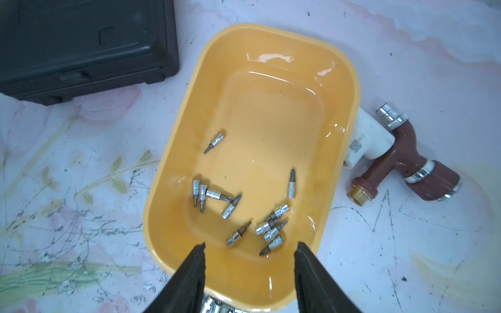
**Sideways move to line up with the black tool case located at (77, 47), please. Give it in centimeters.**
19.8 left

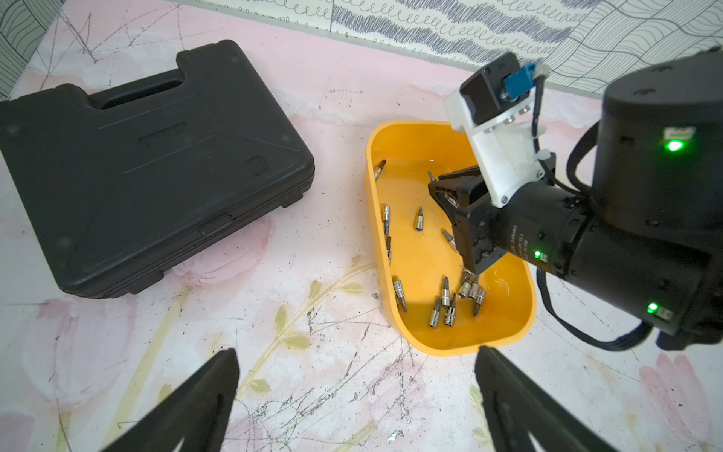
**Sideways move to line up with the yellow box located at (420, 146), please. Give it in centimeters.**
8.7 right

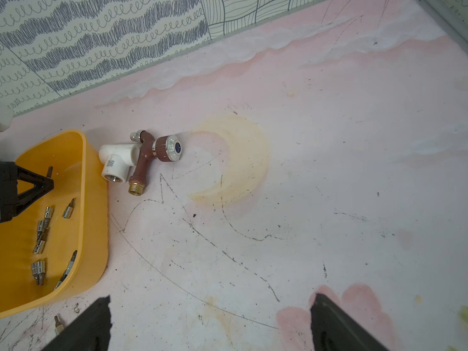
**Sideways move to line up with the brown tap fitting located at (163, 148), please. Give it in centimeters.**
6.8 left

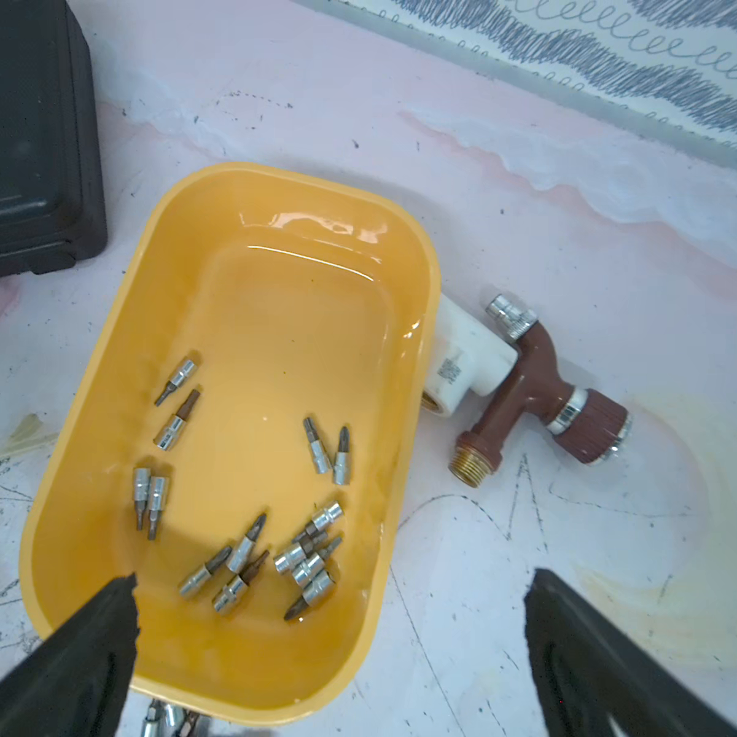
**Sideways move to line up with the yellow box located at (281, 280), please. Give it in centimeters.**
3.4 left

